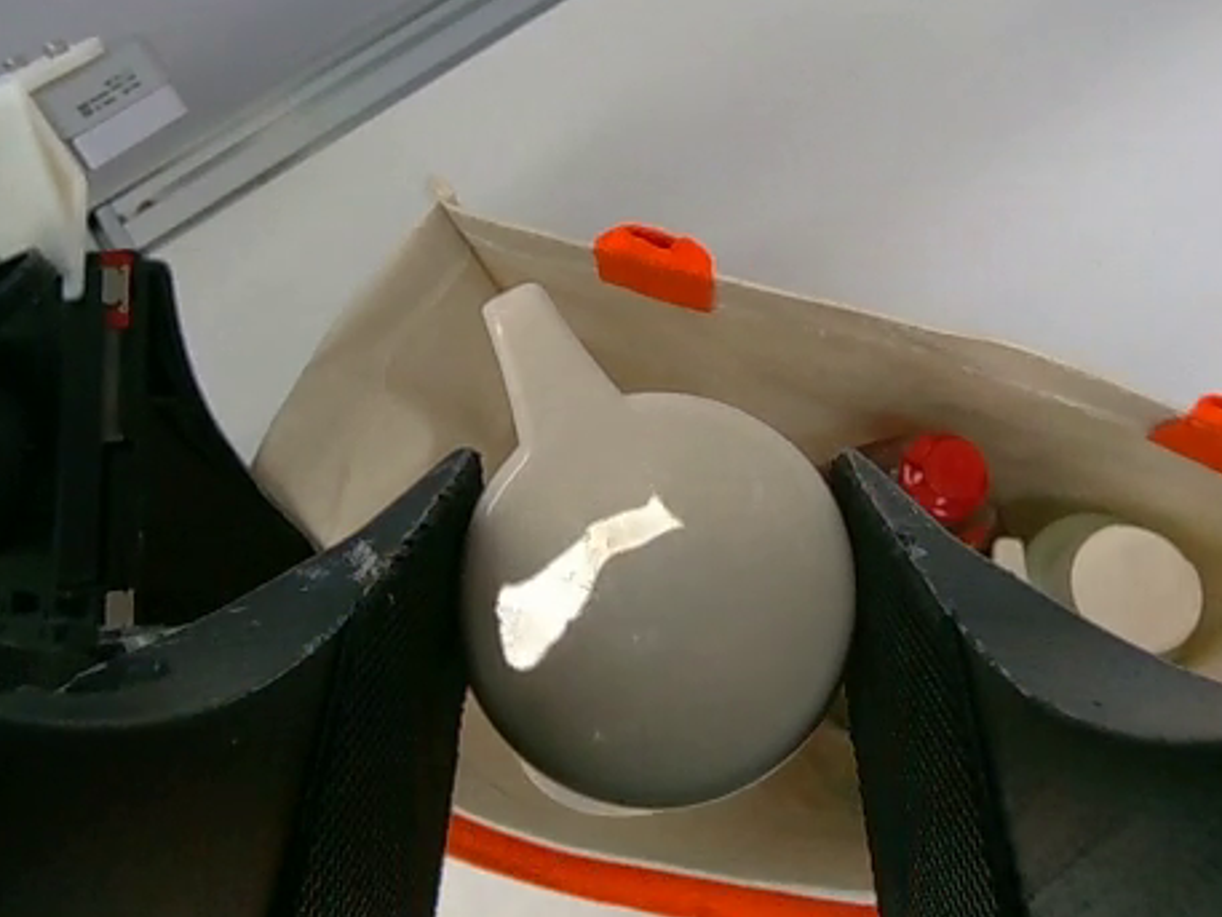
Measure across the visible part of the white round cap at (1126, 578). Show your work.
Physical size ≈ 4.8 cm
Endpoints: (1075, 553), (1199, 615)
Apparent size = √((1199 − 1075)² + (615 − 553)²) = 139 px
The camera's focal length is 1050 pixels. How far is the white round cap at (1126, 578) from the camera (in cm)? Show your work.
Depth = focal length × physical size / apparent size = 1050 × 4.8 / 139 = 36.3 cm
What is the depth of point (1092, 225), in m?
0.602
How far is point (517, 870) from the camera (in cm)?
37.8
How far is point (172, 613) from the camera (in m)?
0.282
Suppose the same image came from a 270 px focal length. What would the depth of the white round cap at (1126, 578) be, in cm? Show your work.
Depth = focal length × physical size / apparent size = 270 × 4.8 / 139 = 9.3 cm
